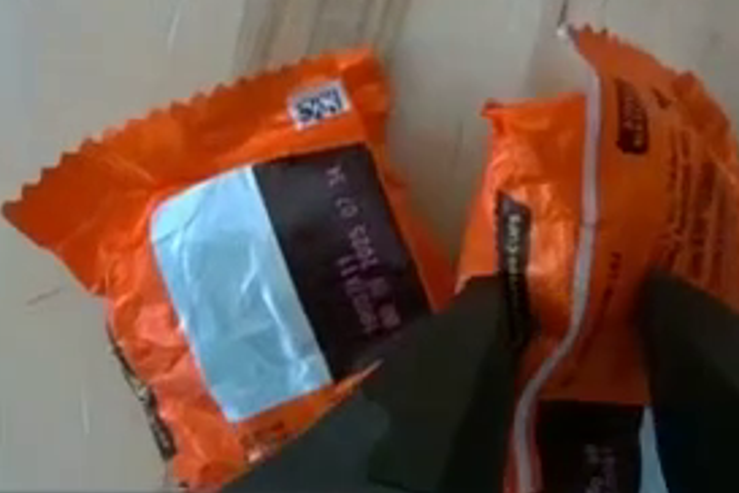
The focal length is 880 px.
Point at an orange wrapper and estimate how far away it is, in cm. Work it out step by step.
Position in the image: (226, 218)
Edge pixels: (112, 341), (389, 160)
Span in pixels = sqrt((389 - 112)^2 + (341 - 160)^2) = 331 px
Physical span ≈ 4.2 cm
Distance = focal length * physical span / span in pixels = 880 * 4.2 / 331 = 11.2 cm
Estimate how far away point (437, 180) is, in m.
0.13
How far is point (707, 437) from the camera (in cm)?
8.2
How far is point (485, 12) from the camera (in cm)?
12.9
